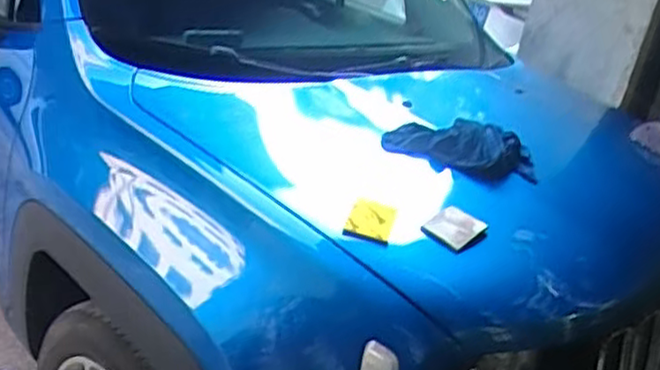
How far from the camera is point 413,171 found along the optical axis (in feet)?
5.885

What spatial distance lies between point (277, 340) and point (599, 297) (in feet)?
1.741

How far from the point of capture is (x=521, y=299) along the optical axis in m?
1.090

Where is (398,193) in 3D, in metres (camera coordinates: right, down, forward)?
(0.180, 0.022, 1.837)

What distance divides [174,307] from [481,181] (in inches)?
25.58

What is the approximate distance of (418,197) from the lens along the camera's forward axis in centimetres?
184.4

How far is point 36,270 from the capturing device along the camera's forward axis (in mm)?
1564

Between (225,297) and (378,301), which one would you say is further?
(225,297)

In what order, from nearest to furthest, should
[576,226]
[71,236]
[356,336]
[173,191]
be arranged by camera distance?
[356,336] < [576,226] < [71,236] < [173,191]

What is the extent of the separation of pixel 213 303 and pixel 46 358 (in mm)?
510

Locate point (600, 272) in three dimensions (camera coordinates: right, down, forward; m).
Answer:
(0.456, 0.148, 1.179)

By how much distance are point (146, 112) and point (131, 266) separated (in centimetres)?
33.3

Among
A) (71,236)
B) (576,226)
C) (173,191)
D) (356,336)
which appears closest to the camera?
(356,336)

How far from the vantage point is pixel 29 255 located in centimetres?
156.5

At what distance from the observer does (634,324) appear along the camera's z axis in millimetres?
1150

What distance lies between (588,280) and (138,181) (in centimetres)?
111.8

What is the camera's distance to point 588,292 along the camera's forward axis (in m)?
1.142

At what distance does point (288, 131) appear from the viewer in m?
1.641

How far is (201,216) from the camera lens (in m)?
1.900

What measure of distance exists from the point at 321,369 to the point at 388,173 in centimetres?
77.9

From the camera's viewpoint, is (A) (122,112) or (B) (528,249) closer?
(B) (528,249)

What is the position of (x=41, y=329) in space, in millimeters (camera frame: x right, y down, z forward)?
(-685, 342, 1658)
